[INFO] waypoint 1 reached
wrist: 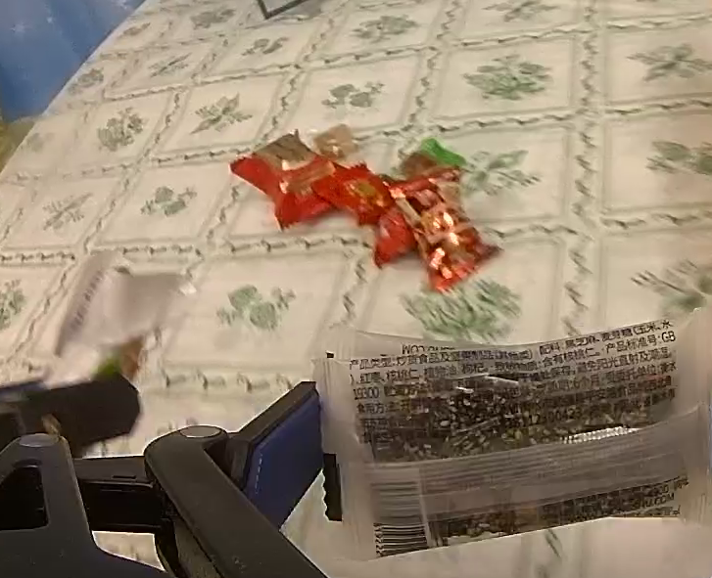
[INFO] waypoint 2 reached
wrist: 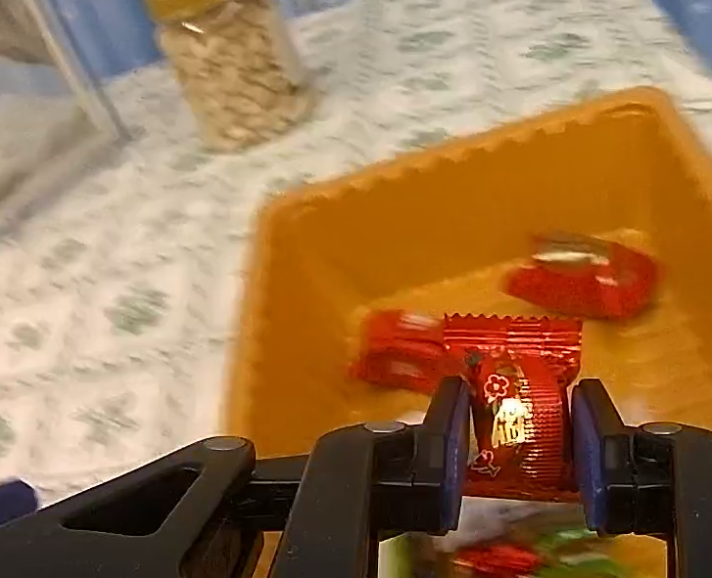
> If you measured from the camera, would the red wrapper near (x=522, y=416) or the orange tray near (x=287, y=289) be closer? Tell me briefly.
The red wrapper is closer to the camera.
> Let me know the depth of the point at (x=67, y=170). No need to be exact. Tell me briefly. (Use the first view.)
About 53 centimetres from the camera.
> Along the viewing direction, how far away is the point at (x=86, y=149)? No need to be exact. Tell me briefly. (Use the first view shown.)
Looks like 54 centimetres.
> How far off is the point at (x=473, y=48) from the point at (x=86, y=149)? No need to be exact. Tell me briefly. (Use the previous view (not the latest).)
Roughly 31 centimetres in a straight line.
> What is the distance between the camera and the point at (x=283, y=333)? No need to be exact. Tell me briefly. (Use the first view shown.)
I'd estimate 33 centimetres.
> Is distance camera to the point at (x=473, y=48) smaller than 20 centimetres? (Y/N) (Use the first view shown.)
N
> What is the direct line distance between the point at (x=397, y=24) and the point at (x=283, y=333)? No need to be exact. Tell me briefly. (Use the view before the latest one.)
About 28 centimetres apart.
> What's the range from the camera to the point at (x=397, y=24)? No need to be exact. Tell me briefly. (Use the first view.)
Maybe 51 centimetres.
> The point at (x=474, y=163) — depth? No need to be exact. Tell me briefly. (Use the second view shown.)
Close to 35 centimetres.
